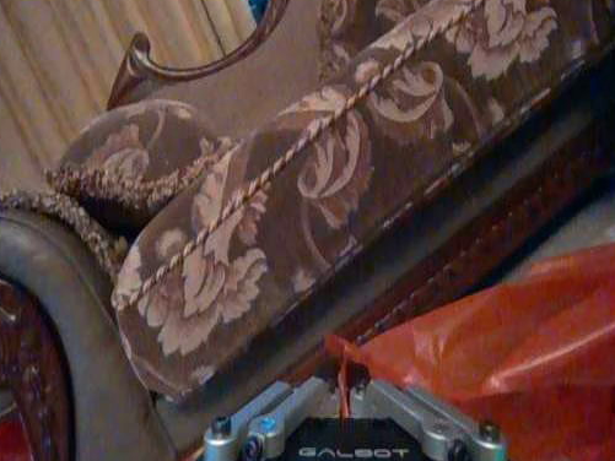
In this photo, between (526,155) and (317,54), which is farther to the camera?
(317,54)

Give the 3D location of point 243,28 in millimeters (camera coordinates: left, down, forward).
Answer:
(315, -757, 2024)

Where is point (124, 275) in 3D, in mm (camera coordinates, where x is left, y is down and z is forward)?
(288, 53, 639)

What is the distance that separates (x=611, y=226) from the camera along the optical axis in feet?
2.689

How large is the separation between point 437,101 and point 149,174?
1.660 ft

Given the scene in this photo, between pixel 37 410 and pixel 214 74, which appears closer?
pixel 37 410

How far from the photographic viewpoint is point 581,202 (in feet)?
3.061

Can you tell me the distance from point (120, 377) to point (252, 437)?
2.065ft

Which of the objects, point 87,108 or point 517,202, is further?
point 87,108

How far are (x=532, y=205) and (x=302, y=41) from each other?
1.010 metres

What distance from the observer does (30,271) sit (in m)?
0.640

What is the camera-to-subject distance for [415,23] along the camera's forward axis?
0.698 metres

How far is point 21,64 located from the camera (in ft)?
6.252

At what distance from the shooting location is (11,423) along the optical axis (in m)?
0.734

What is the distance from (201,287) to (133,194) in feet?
0.648

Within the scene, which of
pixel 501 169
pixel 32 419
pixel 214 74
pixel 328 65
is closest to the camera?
pixel 32 419

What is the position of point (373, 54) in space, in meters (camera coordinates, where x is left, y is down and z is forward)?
(-0.115, -0.227, 0.687)

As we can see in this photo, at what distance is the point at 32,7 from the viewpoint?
1.894 metres

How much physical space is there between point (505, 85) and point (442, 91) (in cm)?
11.4

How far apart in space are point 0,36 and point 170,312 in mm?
1899

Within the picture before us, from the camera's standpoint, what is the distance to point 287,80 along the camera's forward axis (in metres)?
1.500

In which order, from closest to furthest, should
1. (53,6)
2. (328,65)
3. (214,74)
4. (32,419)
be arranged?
1. (32,419)
2. (328,65)
3. (214,74)
4. (53,6)

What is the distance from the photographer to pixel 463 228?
790 mm
